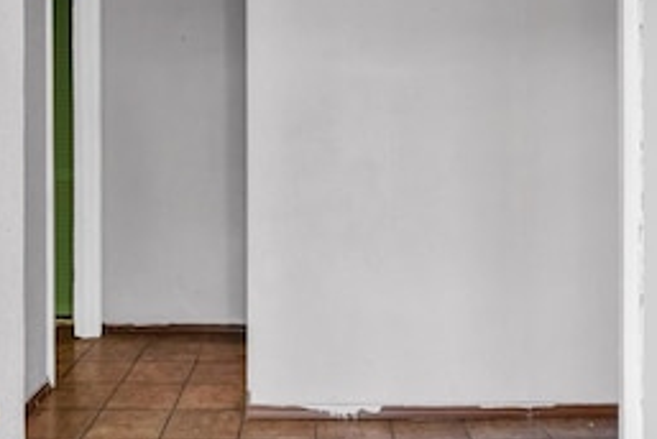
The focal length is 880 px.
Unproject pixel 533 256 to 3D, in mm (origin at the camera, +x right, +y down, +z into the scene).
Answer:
(825, 139, 3647)

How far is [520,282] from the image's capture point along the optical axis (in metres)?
3.66

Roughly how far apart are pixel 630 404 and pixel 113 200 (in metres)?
3.37

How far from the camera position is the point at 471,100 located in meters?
3.56

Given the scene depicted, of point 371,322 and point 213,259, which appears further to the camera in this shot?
point 213,259

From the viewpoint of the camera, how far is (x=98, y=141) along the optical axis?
4618 millimetres

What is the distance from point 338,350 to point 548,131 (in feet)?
4.04

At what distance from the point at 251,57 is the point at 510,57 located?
105 cm

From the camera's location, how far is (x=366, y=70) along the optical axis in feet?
11.6

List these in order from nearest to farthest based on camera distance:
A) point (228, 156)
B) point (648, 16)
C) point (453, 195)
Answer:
point (648, 16) < point (453, 195) < point (228, 156)

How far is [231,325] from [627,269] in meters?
3.07

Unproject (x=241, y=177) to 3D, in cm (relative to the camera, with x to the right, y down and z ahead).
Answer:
(-50, -25, 502)

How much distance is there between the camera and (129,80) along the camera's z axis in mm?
4959

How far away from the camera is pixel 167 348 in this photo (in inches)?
189

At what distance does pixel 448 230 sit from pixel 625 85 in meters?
1.37

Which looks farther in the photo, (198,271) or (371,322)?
(198,271)

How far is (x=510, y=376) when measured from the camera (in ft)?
12.1

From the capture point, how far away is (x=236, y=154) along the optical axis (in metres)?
5.00

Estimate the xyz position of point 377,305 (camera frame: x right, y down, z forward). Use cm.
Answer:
(19, 33, 365)

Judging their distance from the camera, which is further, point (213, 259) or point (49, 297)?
point (213, 259)

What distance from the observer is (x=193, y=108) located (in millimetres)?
4973

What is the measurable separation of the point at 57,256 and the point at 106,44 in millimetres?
1250

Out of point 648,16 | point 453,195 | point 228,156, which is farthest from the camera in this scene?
point 228,156
